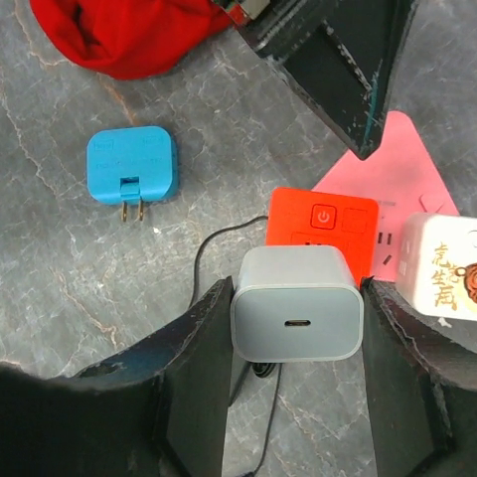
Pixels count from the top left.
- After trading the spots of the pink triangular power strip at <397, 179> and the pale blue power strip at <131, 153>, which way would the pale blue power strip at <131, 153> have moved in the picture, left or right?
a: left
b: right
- b: right
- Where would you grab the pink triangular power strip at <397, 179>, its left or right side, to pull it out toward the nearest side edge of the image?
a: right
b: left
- a: right
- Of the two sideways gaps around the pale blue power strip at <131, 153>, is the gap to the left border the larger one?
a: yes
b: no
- b: no
